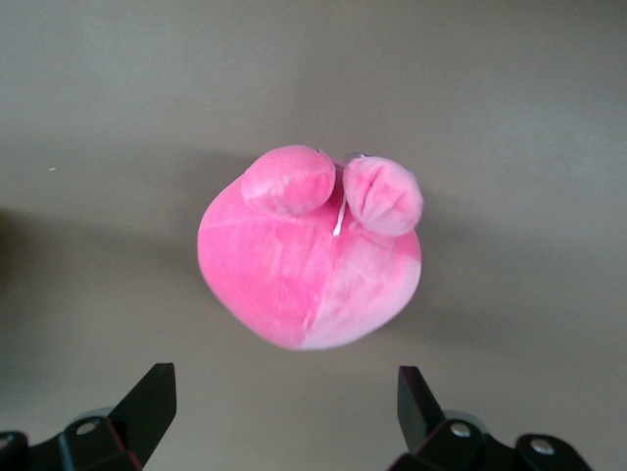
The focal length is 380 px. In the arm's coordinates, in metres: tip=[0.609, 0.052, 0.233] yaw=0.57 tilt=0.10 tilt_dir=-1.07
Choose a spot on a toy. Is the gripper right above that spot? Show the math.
Toy: at (310, 255)
Spot straight below the gripper: (299, 293)
Gap right in the picture ≈ 0.006 m
Gap up in the picture ≈ 0.027 m
Picture right, in the arm's axes = (cos(yaw), sin(yaw)) = (cos(0.57), sin(0.57)) = (0.842, 0.540)
Picture up, in the arm's axes = (-sin(yaw), cos(yaw)) = (-0.540, 0.842)
Move = gap right × picture right + gap up × picture up = 0.006 × (0.842, 0.540) + 0.027 × (-0.540, 0.842) = (-0.010, 0.026) m
Goal = tip + move = (0.609, 0.052) + (-0.010, 0.026) = (0.599, 0.078) m
Length of the move = √((-0.010)² + 0.026²) = 0.028 m
Lined up (within 0.02 m)? 0.028 ≥ 0.02, so no
